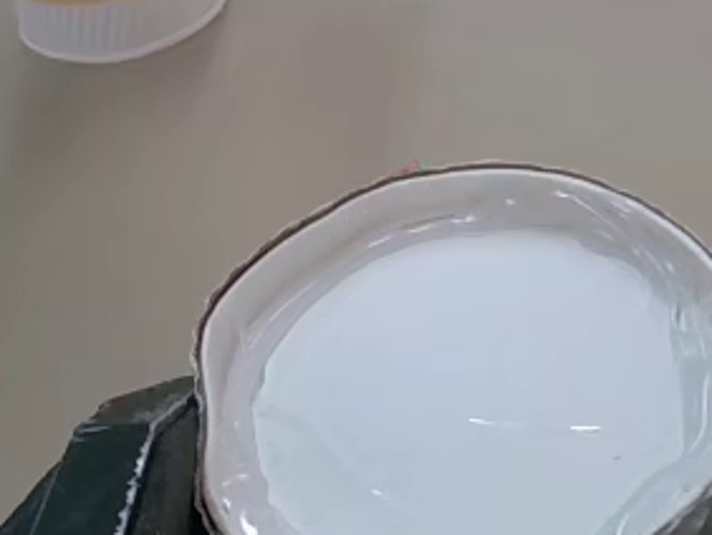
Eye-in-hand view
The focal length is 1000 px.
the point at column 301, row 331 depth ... 9.9 centimetres.
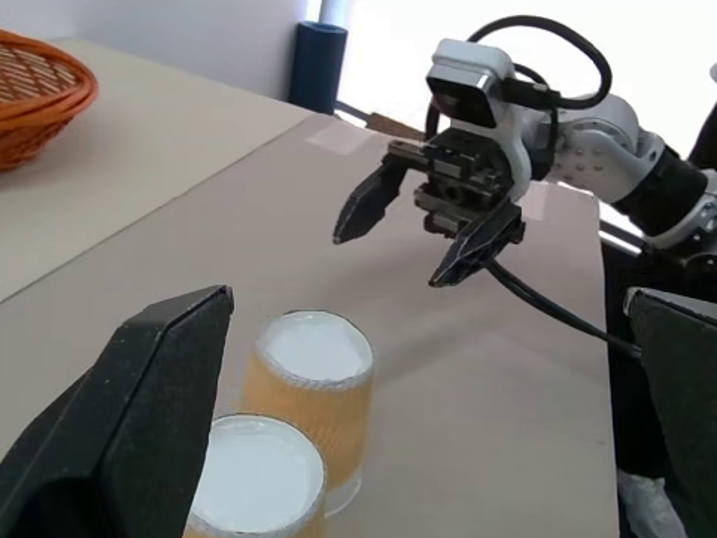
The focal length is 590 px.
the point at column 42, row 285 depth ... 38.9 centimetres.
